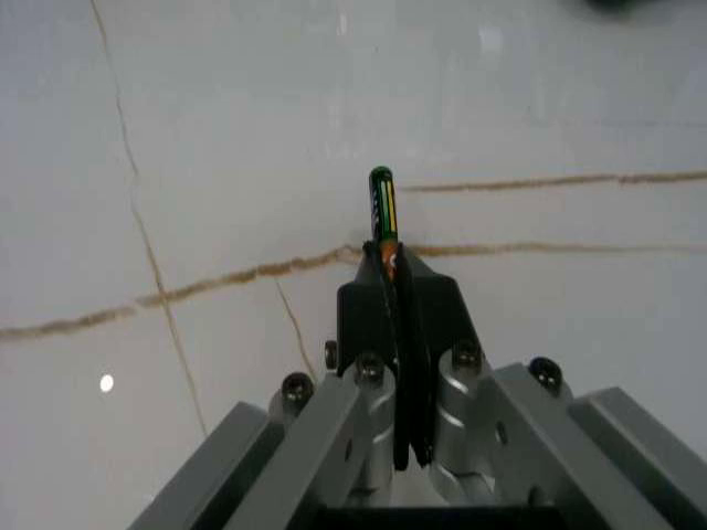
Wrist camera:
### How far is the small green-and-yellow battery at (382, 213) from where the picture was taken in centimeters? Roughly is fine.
14 cm.

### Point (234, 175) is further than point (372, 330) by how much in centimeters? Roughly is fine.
8 cm.

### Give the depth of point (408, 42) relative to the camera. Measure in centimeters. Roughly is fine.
24 cm.

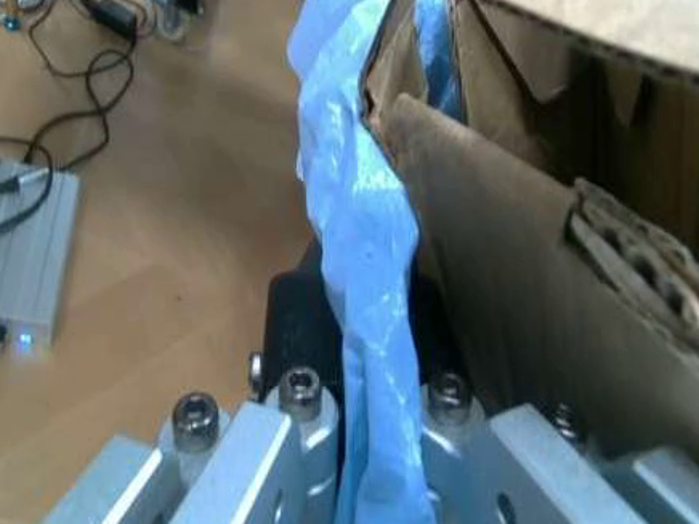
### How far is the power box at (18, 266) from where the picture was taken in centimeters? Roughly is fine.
77 cm.

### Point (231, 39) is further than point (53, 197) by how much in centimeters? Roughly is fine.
50 cm.

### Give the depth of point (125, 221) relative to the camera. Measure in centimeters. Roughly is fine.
95 cm.

